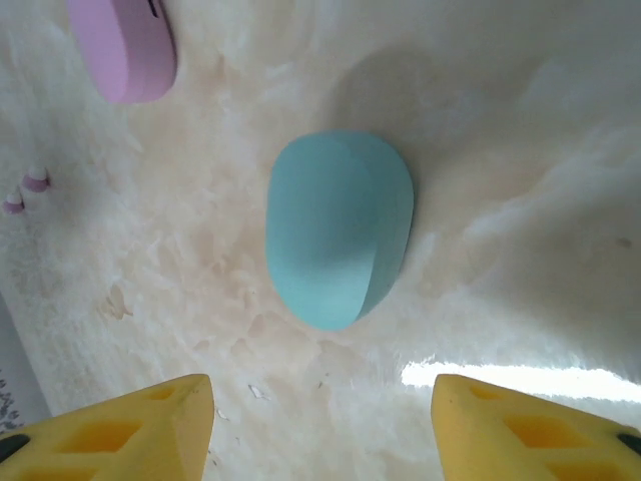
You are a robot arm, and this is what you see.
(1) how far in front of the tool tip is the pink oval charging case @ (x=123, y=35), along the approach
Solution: 99 millimetres
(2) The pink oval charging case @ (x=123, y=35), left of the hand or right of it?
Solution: Left
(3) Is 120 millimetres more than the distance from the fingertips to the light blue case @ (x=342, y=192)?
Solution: Yes
